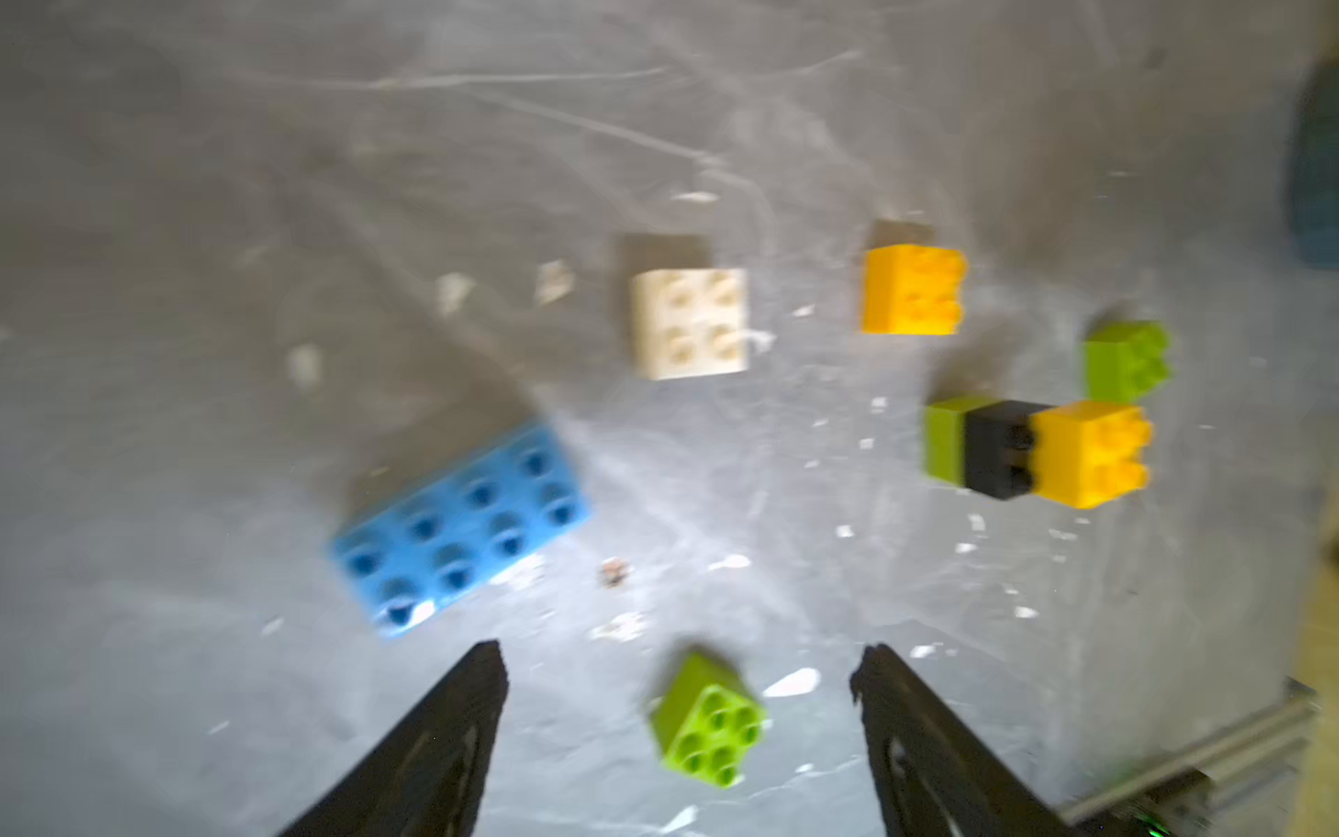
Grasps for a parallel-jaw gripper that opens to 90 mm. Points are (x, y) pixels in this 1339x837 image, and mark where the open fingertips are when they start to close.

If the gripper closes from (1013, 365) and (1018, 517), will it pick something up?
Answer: Yes

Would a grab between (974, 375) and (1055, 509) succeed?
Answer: Yes

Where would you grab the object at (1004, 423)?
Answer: [[1023, 373], [1025, 503]]

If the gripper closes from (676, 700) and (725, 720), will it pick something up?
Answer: No

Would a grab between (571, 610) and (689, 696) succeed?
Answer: No

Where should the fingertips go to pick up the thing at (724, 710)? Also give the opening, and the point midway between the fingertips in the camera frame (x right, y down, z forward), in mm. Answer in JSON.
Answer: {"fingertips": [[677, 806], [776, 639]], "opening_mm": 73, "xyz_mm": [23, 120, 192]}

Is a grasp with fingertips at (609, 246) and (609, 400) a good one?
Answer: No

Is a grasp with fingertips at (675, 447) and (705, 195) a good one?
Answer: Yes

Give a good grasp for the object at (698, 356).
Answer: [[606, 326], [748, 323]]

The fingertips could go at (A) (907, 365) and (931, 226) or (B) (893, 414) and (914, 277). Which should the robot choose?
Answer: A

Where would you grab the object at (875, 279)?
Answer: [[868, 386], [931, 203]]

